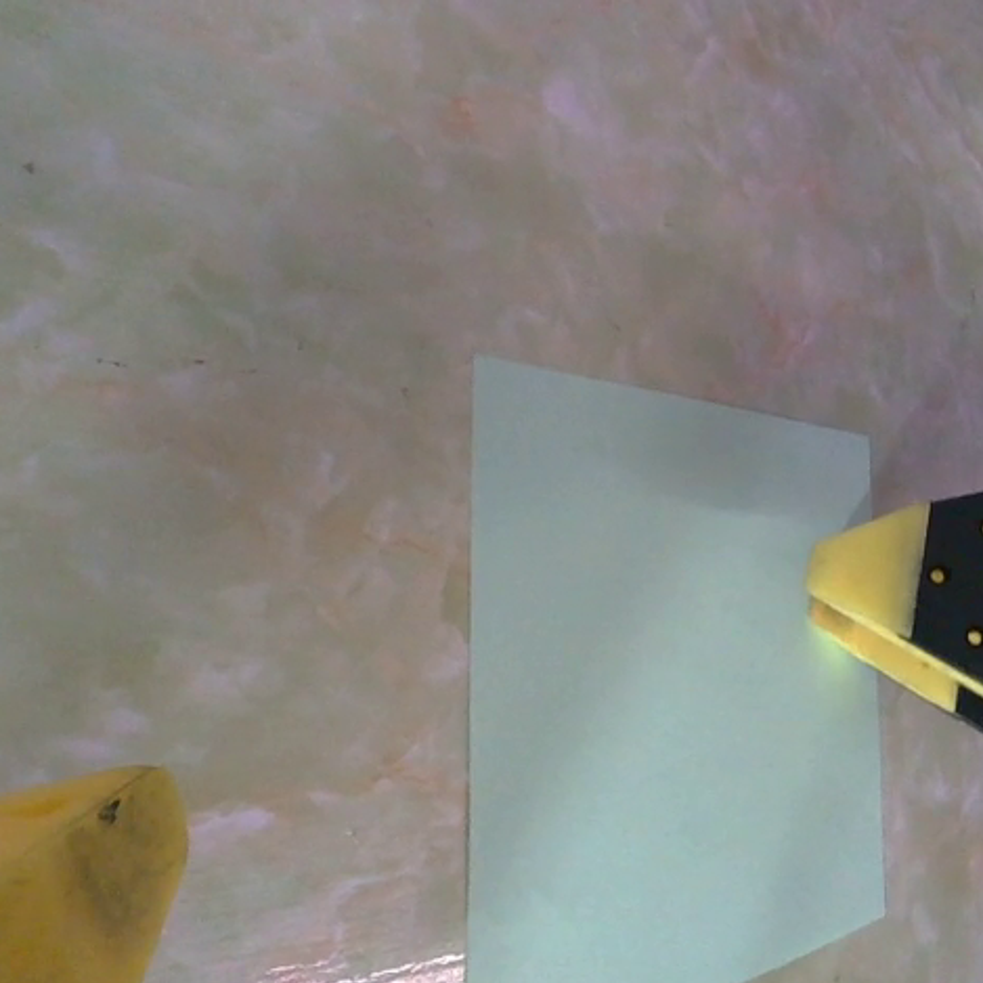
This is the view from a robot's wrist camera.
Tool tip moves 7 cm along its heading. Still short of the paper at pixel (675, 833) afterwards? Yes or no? yes
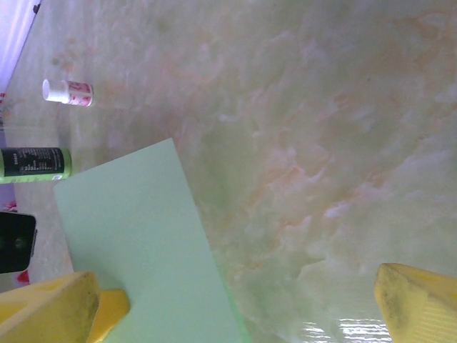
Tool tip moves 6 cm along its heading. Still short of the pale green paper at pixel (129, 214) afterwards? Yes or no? yes
